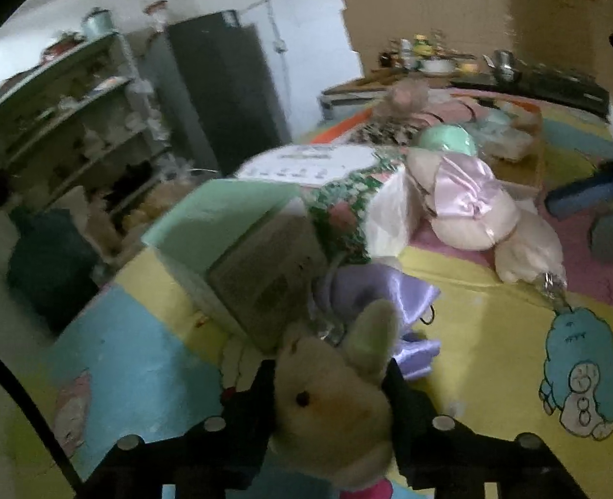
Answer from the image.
1. Find a cream plush bunny and give the pixel.
column 328, row 407
2. Is there a green box in view? (Y/N)
Y.
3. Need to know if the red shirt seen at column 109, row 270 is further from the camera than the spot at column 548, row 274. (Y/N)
I can't tell, because I don't see any red shirt.
